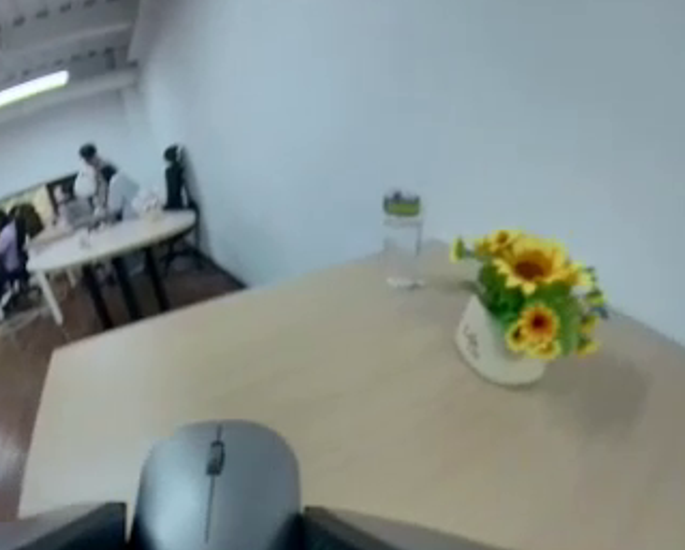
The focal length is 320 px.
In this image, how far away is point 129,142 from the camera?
13.260ft

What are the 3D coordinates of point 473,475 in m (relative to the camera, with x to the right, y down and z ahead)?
(0.136, 0.175, 0.280)

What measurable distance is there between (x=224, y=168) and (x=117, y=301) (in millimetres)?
1680

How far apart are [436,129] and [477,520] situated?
91.4 centimetres

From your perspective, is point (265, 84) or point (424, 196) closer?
point (424, 196)

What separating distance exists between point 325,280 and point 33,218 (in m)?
4.731

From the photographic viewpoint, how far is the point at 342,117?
3.952 ft

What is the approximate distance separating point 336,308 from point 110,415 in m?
0.411

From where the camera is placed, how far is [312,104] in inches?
51.55

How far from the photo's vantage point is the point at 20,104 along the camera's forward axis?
2.655 m

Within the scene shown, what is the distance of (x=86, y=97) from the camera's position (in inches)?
136.04

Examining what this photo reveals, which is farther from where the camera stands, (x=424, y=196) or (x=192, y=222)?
(x=192, y=222)

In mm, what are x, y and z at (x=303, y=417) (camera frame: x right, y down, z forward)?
(-36, 156, 338)

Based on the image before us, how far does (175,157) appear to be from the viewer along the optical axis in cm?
280.9

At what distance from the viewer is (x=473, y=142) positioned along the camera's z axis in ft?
2.785

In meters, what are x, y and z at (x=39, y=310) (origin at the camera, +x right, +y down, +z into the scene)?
(-3.293, 0.218, 2.555)

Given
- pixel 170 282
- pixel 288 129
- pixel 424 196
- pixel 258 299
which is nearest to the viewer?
pixel 258 299

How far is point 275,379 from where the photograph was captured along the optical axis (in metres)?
0.402

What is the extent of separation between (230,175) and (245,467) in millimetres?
2258

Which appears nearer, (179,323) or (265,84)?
(179,323)

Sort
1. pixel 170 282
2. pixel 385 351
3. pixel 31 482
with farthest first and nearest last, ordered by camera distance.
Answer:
1. pixel 170 282
2. pixel 385 351
3. pixel 31 482

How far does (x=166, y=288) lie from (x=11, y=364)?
1559mm

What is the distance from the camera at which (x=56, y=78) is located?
2593 millimetres
